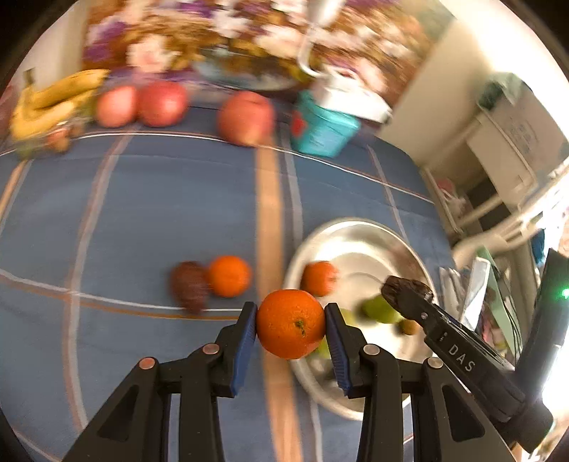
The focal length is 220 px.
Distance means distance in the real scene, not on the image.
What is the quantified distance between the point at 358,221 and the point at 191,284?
0.622 feet

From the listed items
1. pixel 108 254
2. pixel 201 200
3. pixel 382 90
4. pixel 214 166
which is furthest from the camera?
pixel 382 90

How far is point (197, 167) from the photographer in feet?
0.744

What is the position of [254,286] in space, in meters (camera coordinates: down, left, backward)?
(0.035, 0.031, -0.202)

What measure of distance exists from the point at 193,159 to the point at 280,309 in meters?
0.219

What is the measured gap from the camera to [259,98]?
23.4 cm

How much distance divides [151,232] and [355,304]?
9.05 inches

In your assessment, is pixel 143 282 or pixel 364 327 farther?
pixel 364 327

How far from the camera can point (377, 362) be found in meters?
0.067

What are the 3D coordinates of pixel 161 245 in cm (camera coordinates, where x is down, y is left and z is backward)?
(-0.4, 11.8, -18.1)

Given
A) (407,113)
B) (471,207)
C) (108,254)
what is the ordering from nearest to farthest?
(108,254) < (407,113) < (471,207)

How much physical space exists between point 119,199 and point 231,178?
0.432ft

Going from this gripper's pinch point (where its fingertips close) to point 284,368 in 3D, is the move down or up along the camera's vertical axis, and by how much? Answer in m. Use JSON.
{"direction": "down", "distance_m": 0.074}

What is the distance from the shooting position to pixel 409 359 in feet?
0.756

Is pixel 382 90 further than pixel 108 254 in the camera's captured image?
Yes

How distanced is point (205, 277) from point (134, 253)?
0.079m

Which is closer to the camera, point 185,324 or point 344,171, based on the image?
point 185,324

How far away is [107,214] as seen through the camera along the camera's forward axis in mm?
167

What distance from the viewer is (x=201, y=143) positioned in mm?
245

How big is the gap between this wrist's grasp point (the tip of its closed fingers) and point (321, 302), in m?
0.099

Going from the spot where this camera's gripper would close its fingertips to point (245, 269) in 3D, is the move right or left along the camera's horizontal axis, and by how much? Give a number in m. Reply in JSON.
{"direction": "left", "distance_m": 0.036}

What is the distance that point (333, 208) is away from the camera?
0.904 feet

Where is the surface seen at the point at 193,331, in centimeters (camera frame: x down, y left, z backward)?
(7.0, 8.1, -16.5)

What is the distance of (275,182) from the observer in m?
0.257

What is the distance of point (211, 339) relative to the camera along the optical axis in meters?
0.168

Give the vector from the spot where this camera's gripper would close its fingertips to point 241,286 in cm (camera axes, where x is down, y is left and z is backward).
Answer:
(-0.4, 3.8, -4.7)

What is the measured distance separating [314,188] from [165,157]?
194 millimetres
